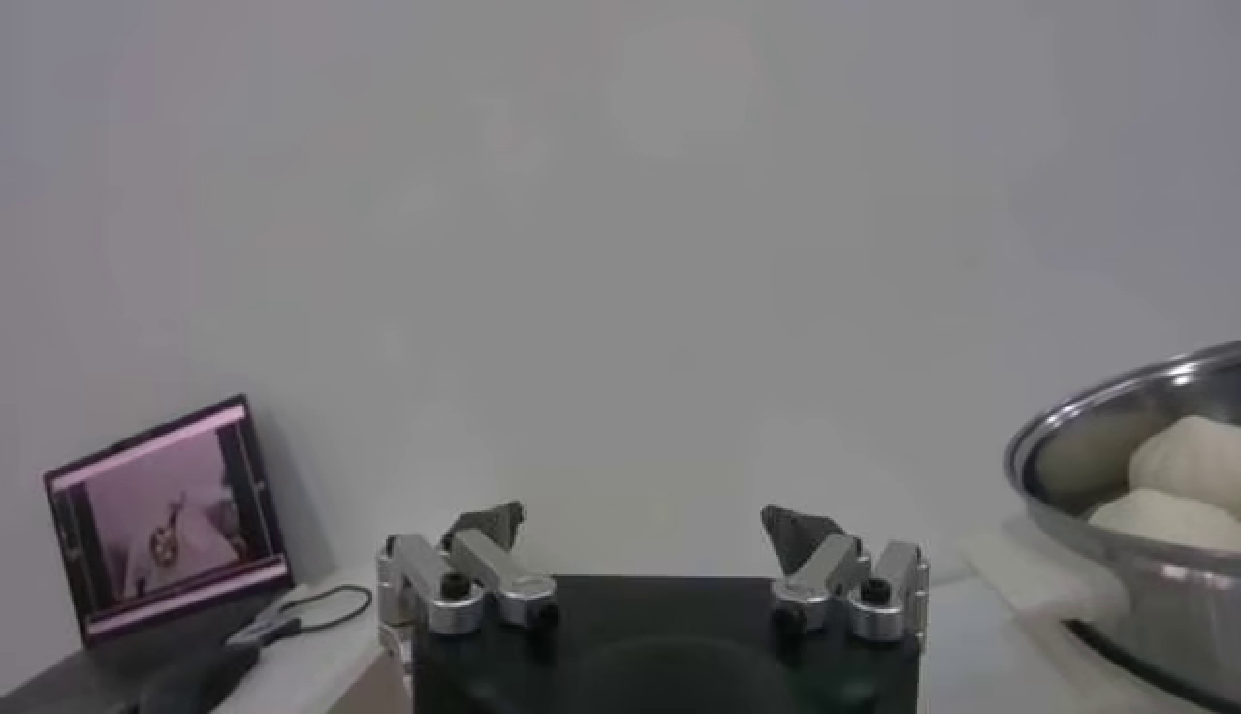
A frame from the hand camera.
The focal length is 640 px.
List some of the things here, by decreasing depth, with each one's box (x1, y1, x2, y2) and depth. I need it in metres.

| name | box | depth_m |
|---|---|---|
| black laptop | [0, 396, 293, 714] | 0.799 |
| white bun | [1129, 415, 1241, 518] | 0.373 |
| white bun | [1090, 489, 1241, 553] | 0.321 |
| stainless steel pot | [1006, 341, 1241, 704] | 0.257 |

